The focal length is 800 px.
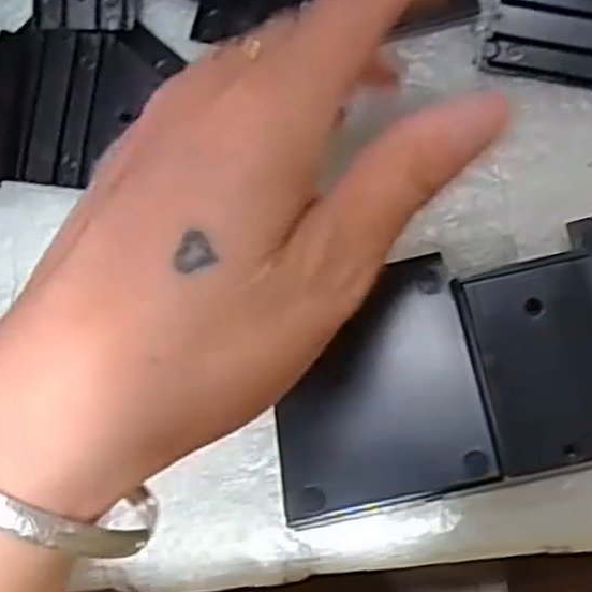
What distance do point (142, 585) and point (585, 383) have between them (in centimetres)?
15.7

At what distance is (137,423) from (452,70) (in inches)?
7.05

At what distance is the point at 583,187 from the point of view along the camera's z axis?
0.263 metres

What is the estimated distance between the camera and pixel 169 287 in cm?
15.0

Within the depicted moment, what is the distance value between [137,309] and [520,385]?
0.124m

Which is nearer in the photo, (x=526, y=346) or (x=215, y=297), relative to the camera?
(x=215, y=297)

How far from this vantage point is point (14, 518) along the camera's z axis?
0.147 metres

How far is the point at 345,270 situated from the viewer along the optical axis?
166 millimetres

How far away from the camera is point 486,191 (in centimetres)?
26.6

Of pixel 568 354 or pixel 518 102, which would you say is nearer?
pixel 568 354

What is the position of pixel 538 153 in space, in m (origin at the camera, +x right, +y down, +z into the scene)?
(0.082, -0.048, 0.265)

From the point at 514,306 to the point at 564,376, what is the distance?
0.024 metres

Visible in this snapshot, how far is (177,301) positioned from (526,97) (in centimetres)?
17.0

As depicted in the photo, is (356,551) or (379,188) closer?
(379,188)

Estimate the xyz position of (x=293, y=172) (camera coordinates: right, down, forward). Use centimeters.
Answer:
(-0.1, -2.5, 16.0)

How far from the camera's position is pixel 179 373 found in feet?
0.493

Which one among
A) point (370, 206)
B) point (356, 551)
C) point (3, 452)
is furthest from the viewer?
point (356, 551)

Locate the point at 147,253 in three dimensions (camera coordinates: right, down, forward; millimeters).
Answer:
(-28, -8, 153)

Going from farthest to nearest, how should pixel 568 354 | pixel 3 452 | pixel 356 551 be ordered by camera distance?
pixel 356 551 > pixel 568 354 > pixel 3 452

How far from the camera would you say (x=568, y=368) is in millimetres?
226

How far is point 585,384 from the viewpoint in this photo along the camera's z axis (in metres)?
0.225

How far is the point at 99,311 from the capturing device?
15.1 cm
